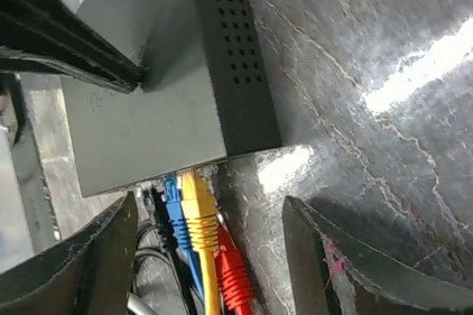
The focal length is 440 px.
[request] Tell the distance of the fingers tips to the yellow plug near x=198, y=204.
(A) 0.013m
(B) 0.028m
[reply] B
[request] How far forward until the jaws are level with the blue plug near x=177, y=213?
(A) 0.005m
(B) 0.002m
(C) 0.010m
(D) 0.021m
[reply] D
[request] Does the blue plug near x=177, y=213 lie left or right of the jaws?
(A) right
(B) left
[reply] B
[request] The red plug near x=235, y=280 closer than 0.07m to the fingertips?
(A) No
(B) Yes
[reply] B
